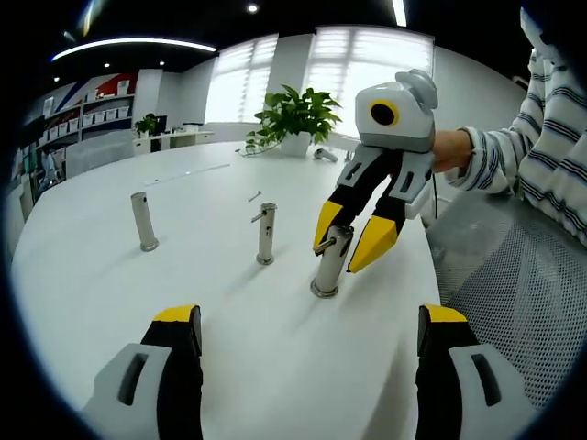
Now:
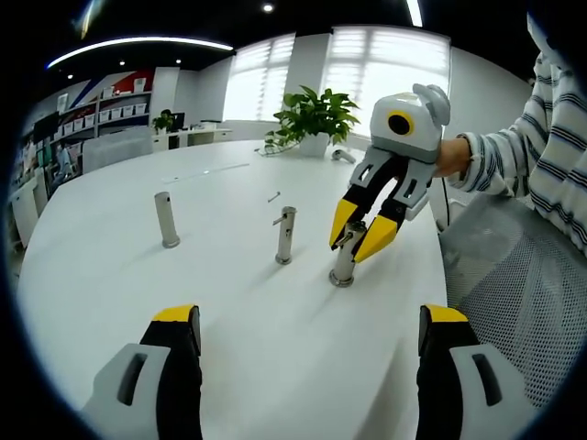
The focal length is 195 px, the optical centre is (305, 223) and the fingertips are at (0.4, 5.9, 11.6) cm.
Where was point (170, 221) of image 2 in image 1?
[148, 223]
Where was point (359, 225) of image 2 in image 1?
[346, 230]
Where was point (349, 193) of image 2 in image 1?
[335, 194]
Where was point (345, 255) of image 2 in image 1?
[328, 263]
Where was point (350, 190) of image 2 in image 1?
[337, 190]
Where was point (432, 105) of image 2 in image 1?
[416, 90]
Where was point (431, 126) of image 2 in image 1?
[418, 111]
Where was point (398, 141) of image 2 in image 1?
[385, 133]
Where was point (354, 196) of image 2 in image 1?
[340, 197]
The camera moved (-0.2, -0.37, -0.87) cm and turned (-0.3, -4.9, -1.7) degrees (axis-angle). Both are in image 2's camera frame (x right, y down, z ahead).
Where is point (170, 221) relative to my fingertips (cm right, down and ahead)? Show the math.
Match in image 1: (148, 223)
Lens distortion: too large to triangulate
Depth ≈ 18.4 cm
Right of the camera ≈ -15.5 cm
Down from the camera ≈ -0.2 cm
From the fingertips = (right, down, depth) − fingertips = (-15.5, -0.2, 18.4) − (0.4, 5.9, 11.6) = (-15.9, -6.1, 6.8) cm
Between the fingers? no
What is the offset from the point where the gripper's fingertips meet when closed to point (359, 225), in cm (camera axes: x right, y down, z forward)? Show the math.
Match in image 1: (346, 230)
Lens distortion: small
Corrected for the turn = (346, 230) rotated by (0.3, 4.9, 1.7) degrees = (364, 231)
Shift in y = 231 − 225 = 6 px, too small to triangulate
Depth ≈ 17.3 cm
Right of the camera = (x − centre x) × depth ÷ focal length = (359 − 305) × 17.3 ÷ 195 = 4.8 cm
Down from the camera = (y − centre y) × depth ÷ focal length = (225 − 223) × 17.3 ÷ 195 = 0.2 cm
From the fingertips = (right, down, depth) − fingertips = (4.8, 0.2, 17.3) − (0.4, 5.9, 11.6) = (4.4, -5.7, 5.7) cm
Between the fingers? no
